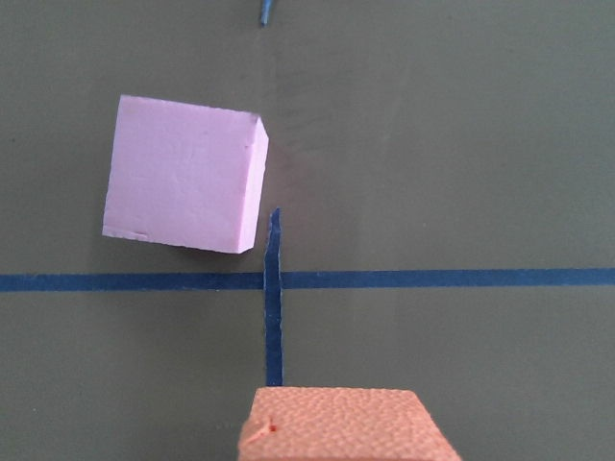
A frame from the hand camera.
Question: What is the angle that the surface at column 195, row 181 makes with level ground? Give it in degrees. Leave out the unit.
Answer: 1

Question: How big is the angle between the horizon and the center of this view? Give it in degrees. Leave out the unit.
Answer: 88

